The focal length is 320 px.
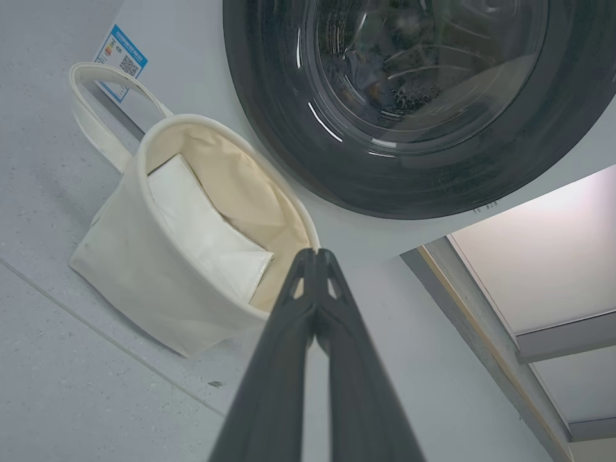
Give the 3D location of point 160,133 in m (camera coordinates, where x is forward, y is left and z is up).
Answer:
(0.400, 0.185, 0.121)

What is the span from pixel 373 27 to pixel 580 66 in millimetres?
265

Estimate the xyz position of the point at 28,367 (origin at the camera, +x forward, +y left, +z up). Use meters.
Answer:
(0.376, 0.329, -0.160)

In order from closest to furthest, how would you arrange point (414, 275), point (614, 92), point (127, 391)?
point (614, 92) → point (127, 391) → point (414, 275)

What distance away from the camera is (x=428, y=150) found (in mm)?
469

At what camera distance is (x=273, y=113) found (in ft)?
1.504

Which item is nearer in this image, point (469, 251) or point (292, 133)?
point (292, 133)

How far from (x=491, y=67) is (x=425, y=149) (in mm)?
135

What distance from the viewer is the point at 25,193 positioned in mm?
444

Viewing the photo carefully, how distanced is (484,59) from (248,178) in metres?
0.388

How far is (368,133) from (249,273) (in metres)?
0.312

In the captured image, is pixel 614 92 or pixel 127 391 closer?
pixel 614 92

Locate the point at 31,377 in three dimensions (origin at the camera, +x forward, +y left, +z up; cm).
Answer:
(37.4, 32.4, -17.2)

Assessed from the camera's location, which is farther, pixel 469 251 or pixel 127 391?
pixel 469 251

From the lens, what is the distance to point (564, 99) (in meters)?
0.347

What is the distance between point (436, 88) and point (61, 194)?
0.573 metres

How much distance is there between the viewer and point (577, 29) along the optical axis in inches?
12.24

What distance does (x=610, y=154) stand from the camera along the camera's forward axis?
1.285 ft

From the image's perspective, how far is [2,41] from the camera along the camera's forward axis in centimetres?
49.9

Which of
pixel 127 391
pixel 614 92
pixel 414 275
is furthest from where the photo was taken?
pixel 414 275

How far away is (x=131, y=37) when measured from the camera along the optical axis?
1.611ft

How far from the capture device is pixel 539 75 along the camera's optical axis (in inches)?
14.09

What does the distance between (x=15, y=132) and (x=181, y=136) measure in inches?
9.77
